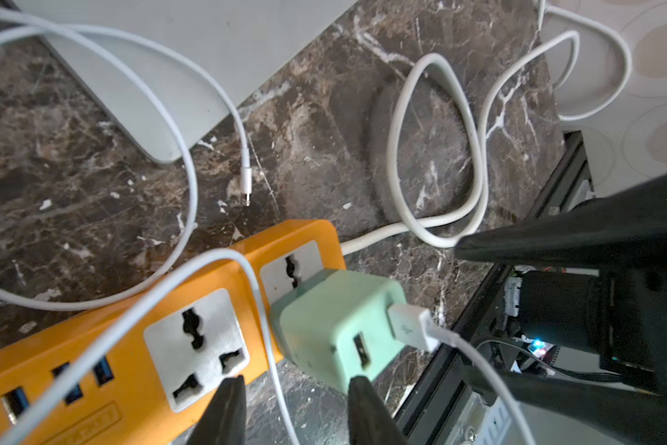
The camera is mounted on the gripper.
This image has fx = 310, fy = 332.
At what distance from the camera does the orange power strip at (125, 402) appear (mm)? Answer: Depth: 108mm.
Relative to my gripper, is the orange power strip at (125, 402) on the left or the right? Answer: Should be left.
